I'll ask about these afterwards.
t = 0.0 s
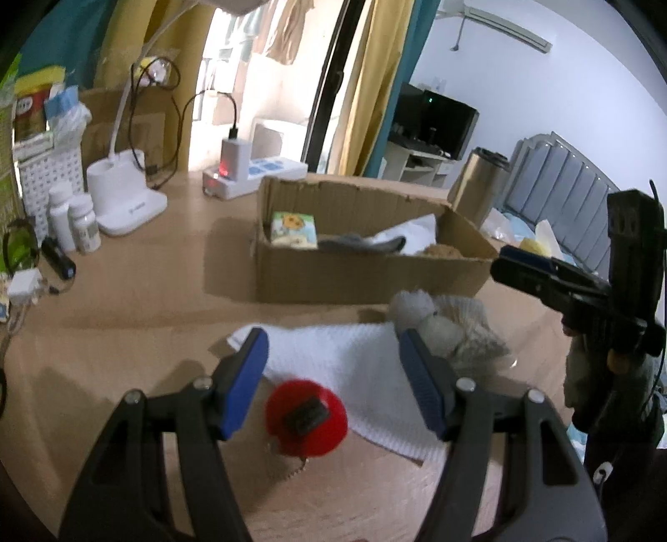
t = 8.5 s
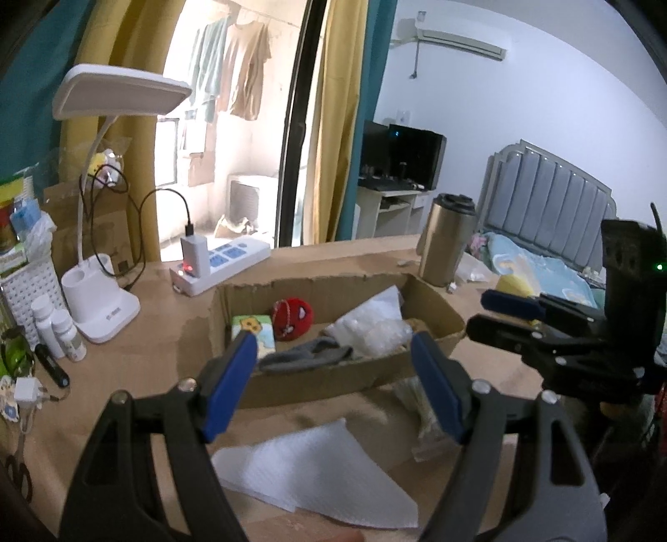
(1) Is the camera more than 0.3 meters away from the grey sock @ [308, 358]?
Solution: No
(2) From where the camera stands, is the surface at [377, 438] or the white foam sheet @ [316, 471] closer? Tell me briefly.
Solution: I'd say the white foam sheet @ [316, 471].
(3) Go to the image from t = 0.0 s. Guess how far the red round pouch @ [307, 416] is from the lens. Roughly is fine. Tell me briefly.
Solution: Somewhere near 0.12 meters.
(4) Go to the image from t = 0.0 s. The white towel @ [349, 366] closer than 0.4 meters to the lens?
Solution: Yes
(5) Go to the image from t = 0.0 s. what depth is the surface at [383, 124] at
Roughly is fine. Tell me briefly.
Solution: 1.02 meters.
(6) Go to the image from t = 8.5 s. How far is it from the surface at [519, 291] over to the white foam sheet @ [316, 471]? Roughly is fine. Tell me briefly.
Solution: Roughly 0.45 meters.
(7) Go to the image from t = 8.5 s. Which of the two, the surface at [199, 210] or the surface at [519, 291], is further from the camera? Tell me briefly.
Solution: The surface at [199, 210] is further away.
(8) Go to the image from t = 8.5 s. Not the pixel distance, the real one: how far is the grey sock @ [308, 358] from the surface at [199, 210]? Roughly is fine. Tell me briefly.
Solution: The distance is about 2.52 meters.
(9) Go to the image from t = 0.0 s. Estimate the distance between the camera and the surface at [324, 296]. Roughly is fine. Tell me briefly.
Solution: Around 0.22 meters.
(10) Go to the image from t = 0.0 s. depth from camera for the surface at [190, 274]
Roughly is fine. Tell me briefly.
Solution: Roughly 0.22 meters.
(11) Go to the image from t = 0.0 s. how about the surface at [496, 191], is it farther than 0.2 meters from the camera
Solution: Yes
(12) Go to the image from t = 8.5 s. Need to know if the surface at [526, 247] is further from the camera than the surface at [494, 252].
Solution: Yes
